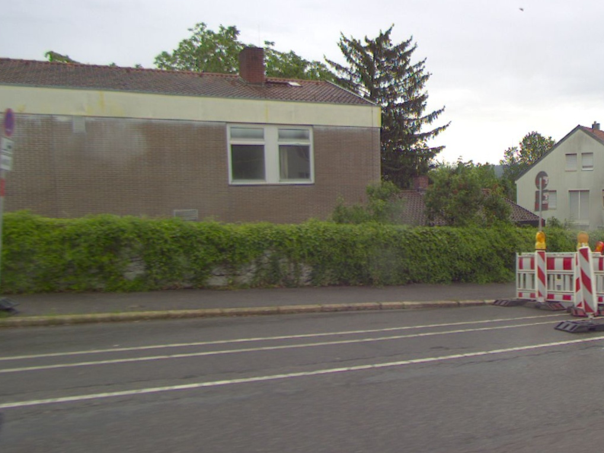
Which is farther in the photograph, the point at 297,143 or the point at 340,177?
the point at 297,143

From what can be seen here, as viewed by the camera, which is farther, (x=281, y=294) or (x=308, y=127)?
(x=308, y=127)

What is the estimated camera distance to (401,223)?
46.3ft

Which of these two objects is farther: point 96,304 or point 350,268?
point 350,268

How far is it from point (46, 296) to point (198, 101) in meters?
11.9

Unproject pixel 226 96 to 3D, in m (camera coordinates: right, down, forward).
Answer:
(-2.57, -4.45, 21.68)

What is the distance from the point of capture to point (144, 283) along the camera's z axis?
11814 millimetres

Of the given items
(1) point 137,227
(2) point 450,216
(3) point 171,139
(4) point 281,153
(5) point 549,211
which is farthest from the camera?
(5) point 549,211

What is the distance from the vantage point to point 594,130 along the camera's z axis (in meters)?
41.5

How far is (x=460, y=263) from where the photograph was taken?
14400 mm

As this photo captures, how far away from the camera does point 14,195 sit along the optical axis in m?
19.7

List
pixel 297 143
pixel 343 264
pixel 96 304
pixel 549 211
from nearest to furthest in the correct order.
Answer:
1. pixel 96 304
2. pixel 343 264
3. pixel 297 143
4. pixel 549 211

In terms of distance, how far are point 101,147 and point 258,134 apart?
5.21 metres

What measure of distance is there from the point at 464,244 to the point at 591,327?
6095mm

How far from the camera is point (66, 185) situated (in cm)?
2021

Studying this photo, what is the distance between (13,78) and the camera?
68.0 feet

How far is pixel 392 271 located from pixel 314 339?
236 centimetres

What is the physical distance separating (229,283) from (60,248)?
3019 millimetres

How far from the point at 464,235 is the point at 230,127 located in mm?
10459

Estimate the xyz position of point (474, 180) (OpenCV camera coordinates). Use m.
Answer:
(4.57, -1.18, 15.00)

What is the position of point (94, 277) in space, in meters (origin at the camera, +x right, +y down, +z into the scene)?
(-3.76, 0.91, 11.72)

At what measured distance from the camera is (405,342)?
1395 centimetres

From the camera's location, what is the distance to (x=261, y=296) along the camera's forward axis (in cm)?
1082
